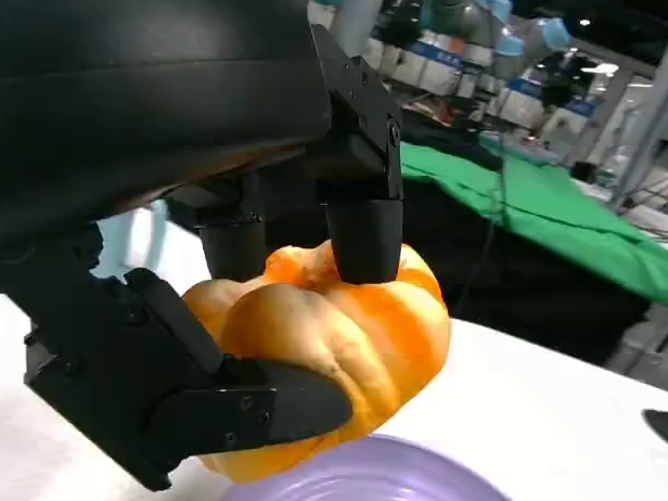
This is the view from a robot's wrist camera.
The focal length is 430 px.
Between the point at (498, 168) and the point at (639, 149), the one that comes first in depth is the point at (498, 168).
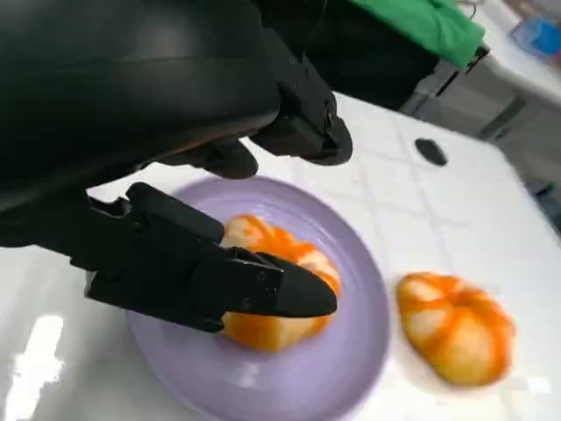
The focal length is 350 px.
Between the point at (97, 368) and the point at (478, 85), the one that comes first in depth is the point at (97, 368).
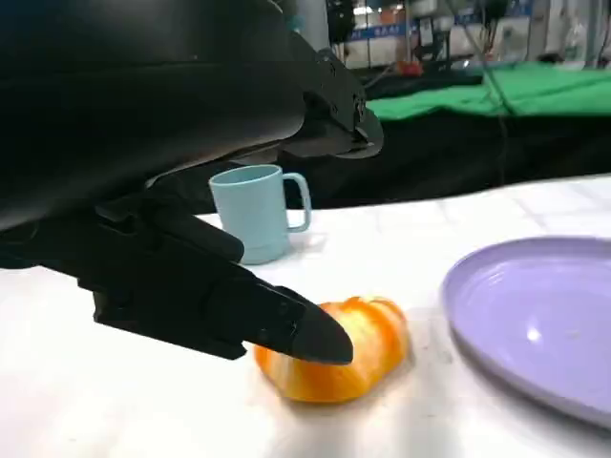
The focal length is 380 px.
Between the point at (367, 284) and the point at (535, 99), the one that comes first in depth is the point at (367, 284).
